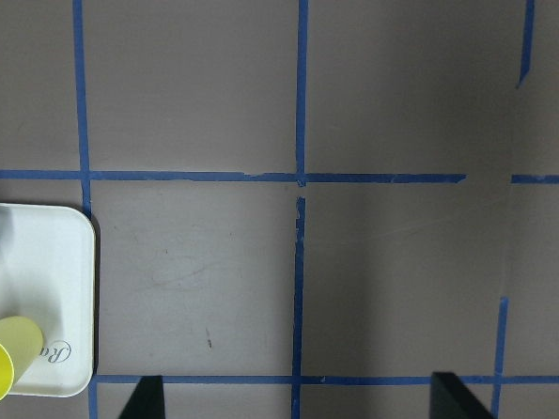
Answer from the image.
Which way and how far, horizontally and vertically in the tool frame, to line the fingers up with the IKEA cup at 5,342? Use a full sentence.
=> In the tool frame, pointing the fingers straight at the IKEA cup at 5,342 calls for a shift of 26.6 cm to the left and 8.5 cm down.
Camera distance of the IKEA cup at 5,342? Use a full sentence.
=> The image puts the IKEA cup at 5,342 at a depth of 42.9 cm.
